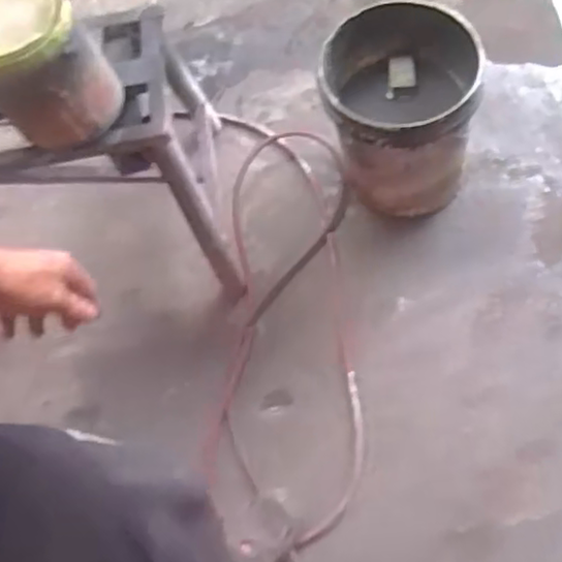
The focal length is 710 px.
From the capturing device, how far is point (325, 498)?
1.284 meters

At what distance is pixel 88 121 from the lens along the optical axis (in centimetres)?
105.1

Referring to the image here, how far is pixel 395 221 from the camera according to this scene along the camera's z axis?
145.9 centimetres

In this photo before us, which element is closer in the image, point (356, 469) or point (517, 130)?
point (356, 469)

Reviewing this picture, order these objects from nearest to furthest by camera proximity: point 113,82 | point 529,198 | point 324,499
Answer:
point 113,82, point 324,499, point 529,198

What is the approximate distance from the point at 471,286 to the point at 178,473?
751 millimetres

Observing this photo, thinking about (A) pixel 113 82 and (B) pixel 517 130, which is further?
(B) pixel 517 130

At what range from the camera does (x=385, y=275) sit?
4.708 ft

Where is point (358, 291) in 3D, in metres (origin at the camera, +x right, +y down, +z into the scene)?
(0.161, 0.018, 1.432)

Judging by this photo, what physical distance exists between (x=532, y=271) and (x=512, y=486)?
0.402 m

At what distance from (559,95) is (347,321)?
27.73 inches

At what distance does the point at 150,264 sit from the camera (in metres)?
1.518

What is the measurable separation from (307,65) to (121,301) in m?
0.663

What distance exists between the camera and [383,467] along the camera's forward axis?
129.2 cm

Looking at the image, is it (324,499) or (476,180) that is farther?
(476,180)

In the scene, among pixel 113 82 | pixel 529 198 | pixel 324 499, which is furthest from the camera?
pixel 529 198

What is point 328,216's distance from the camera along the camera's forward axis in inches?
60.35

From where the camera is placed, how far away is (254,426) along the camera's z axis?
135.0 centimetres

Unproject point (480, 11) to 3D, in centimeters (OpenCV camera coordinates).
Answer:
(46.5, -62.7, 153.3)

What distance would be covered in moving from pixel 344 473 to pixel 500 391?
1.036 feet

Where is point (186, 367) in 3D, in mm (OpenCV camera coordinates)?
(-169, 154, 1420)

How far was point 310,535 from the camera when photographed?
1.264 metres

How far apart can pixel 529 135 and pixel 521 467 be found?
0.686 metres
